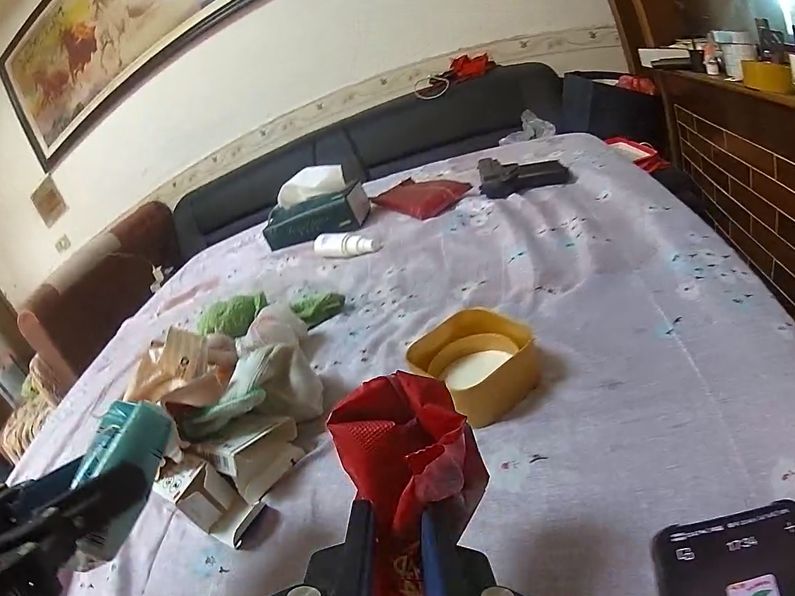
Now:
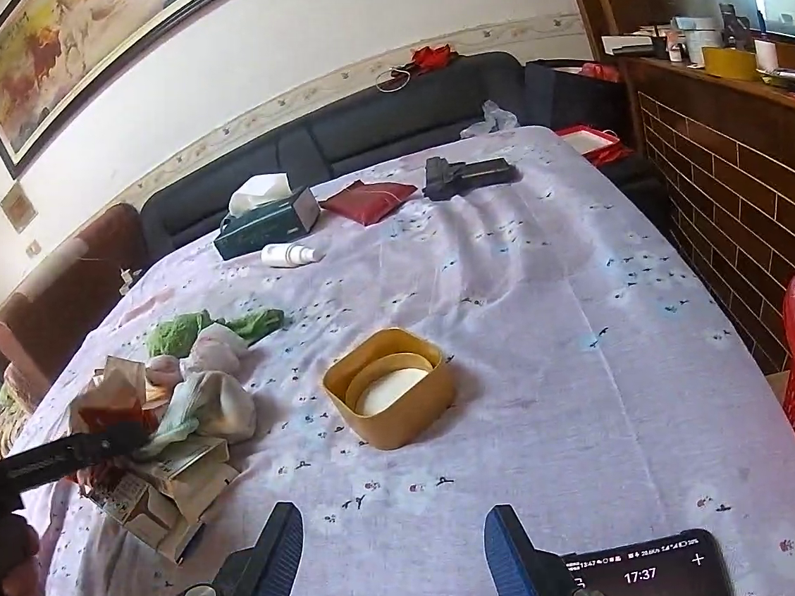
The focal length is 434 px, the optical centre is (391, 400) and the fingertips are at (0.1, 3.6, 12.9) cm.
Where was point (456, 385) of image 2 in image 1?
[539, 367]
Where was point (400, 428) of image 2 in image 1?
[486, 407]
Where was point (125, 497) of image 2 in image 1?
[177, 474]
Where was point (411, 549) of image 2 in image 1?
[510, 527]
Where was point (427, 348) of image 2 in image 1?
[513, 329]
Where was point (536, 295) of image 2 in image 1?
[608, 286]
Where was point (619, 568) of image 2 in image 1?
[721, 537]
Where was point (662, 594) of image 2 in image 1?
[758, 561]
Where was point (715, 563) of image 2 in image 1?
out of view
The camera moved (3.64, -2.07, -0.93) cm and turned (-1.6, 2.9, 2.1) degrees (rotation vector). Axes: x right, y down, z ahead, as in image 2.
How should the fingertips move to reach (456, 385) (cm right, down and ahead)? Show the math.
In image 1: (539, 367)
Lens distortion: too large to triangulate
Depth: about 26.0 cm
Right of the camera = (x - centre x) * depth / focal length = (456 - 391) * 26.0 / 434 = 3.9 cm
Down from the camera = (y - centre y) * depth / focal length = (385 - 400) * 26.0 / 434 = -0.9 cm
From the fingertips = (right, down, depth) - fingertips = (3.9, -0.9, 26.0) - (0.1, 3.6, 12.9) = (3.8, -4.5, 13.1) cm
Would the fingertips close on that exact spot? no
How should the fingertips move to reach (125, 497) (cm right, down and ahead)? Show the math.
In image 1: (177, 474)
Lens distortion: too large to triangulate
Depth: about 24.6 cm
Right of the camera: about -17.9 cm
Down from the camera: about 6.5 cm
From the fingertips = (right, down, depth) - fingertips = (-17.9, 6.5, 24.6) - (0.1, 3.6, 12.9) = (-18.0, 2.9, 11.7) cm
Would the fingertips close on that exact spot? no
